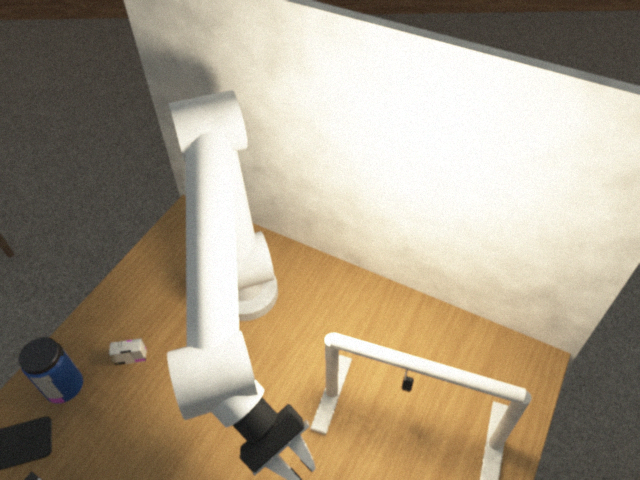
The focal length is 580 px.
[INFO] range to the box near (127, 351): 113.8 cm
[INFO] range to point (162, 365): 116.6 cm
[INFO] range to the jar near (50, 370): 103.4 cm
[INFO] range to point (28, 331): 207.3 cm
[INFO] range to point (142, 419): 109.6 cm
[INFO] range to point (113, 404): 111.6 cm
